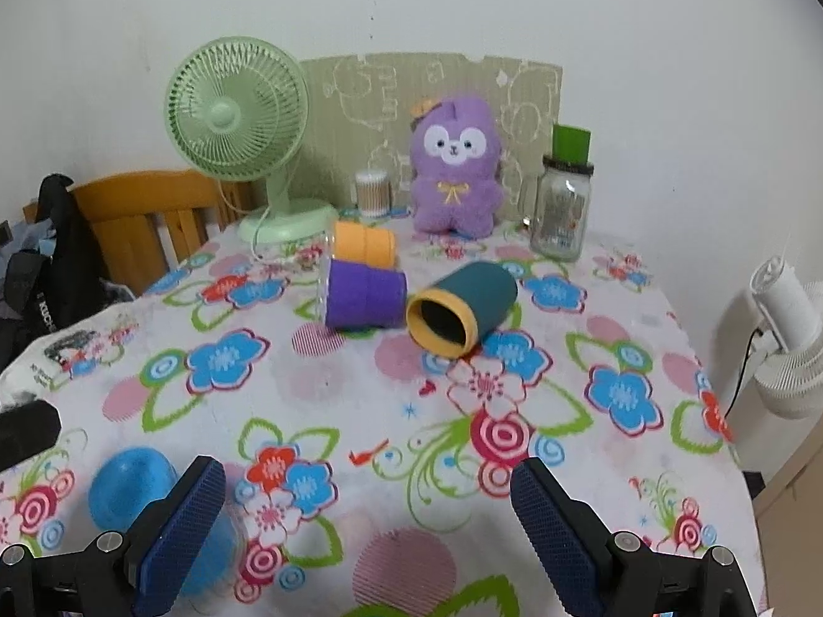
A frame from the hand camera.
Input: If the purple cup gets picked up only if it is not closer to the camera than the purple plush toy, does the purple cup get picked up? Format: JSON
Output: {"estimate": "no"}
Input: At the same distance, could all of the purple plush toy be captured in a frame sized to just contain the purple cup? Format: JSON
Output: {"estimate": "no"}
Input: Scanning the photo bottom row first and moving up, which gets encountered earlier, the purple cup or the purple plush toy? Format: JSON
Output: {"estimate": "the purple cup"}
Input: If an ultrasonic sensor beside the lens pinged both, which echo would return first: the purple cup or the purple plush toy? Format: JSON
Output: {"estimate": "the purple cup"}
